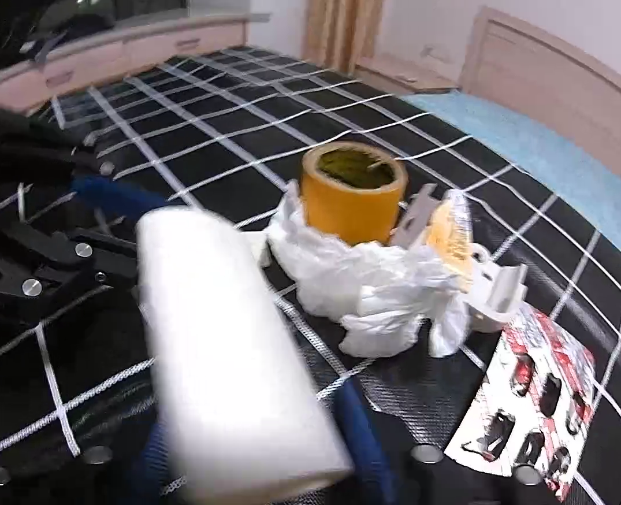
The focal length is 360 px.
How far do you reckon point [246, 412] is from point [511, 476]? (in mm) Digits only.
73

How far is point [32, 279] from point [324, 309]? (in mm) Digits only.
109

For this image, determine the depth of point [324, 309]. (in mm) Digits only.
139

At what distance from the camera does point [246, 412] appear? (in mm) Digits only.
83

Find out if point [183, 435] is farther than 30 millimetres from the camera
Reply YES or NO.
YES.

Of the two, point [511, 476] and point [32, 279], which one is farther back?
point [32, 279]

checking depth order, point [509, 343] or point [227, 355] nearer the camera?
point [227, 355]

